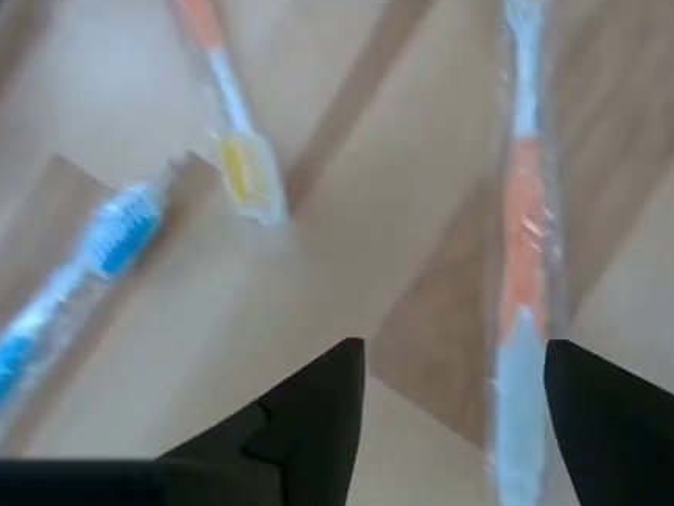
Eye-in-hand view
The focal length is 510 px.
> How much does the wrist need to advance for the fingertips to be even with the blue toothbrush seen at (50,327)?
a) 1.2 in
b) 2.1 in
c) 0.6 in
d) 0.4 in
b) 2.1 in
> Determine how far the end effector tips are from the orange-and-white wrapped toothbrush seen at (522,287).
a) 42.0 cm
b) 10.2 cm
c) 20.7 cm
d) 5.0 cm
d) 5.0 cm
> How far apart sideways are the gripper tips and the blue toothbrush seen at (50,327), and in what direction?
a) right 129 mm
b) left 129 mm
b) left 129 mm
